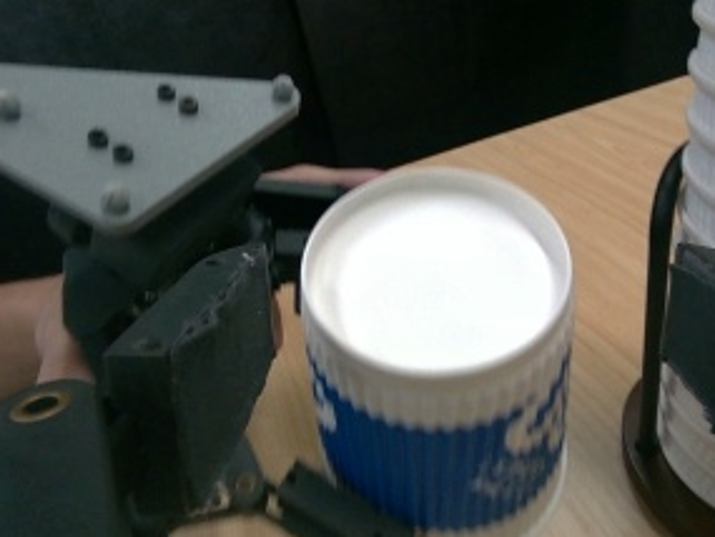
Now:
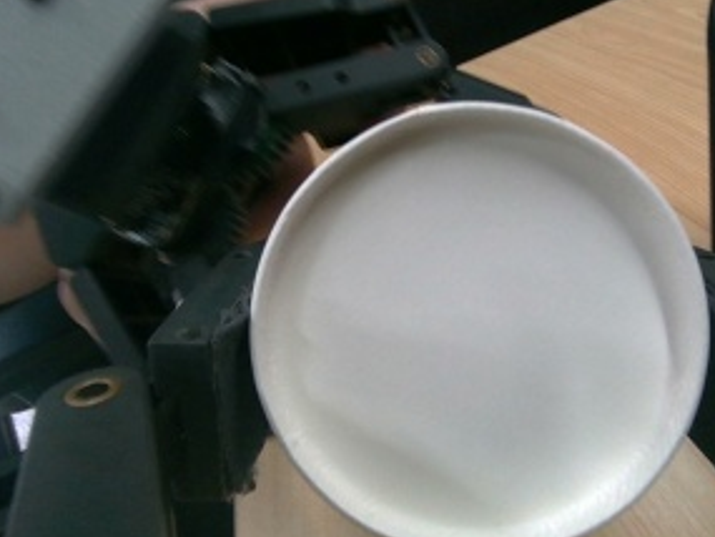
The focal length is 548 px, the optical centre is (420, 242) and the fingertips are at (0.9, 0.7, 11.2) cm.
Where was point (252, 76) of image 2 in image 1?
[270, 223]
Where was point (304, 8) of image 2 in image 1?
[316, 194]
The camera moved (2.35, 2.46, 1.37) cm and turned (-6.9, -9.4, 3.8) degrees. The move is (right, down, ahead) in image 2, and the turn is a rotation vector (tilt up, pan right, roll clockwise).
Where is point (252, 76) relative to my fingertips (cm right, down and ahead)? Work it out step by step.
Same point in image 1: (270, 223)
Lens distortion: small
Corrected for the turn = (270, 223) rotated by (6.9, 9.4, -3.8) degrees = (359, 165)
Shift in x = 359 - 252 = 107 px
Pixels from centre = 359 - 420 = -61 px
Depth = (focal length · move right - pixels from centre · move ahead) / shift = (548 · 2.35 - (-61) · 1.37) / 107 = (1287.8 - (-83.57)) / 107 = 1371.37 / 107 = 12.8 cm
Right of the camera = (x - centre x) · depth / focal length = (252 - 420) · 12.8 / 548 = -3.9 cm
Down from the camera = (y - centre y) · depth / focal length = (76 - 242) · 12.8 / 548 = -3.9 cm
Offset = (right, down, depth) - fingertips = (-3.9, -3.9, 12.8) - (0.9, 0.7, 11.2) = (-4.8, -4.6, 1.6) cm
Between the fingers? no
